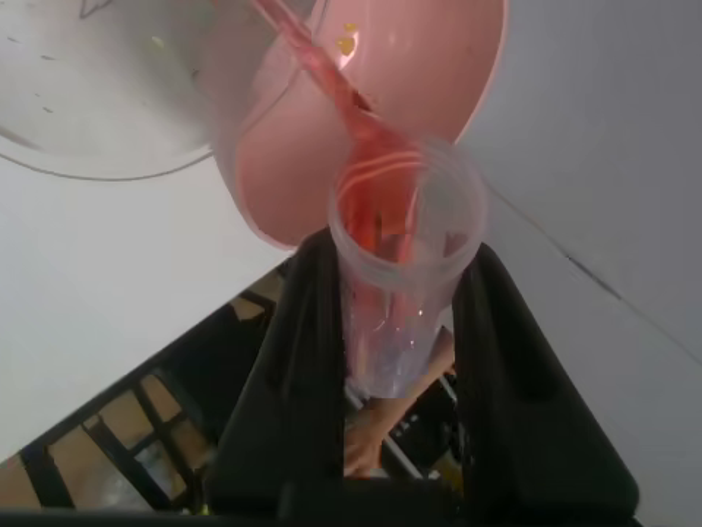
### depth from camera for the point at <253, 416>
The point at <253, 416> sits about 80 millimetres away.

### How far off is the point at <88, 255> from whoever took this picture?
About 249 millimetres from the camera.

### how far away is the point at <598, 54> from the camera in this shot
It's about 259 millimetres away.

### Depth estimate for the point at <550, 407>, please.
It's 78 millimetres away.

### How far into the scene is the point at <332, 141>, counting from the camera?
That's 271 millimetres.

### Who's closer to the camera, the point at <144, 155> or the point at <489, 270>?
I'd say the point at <489, 270>.

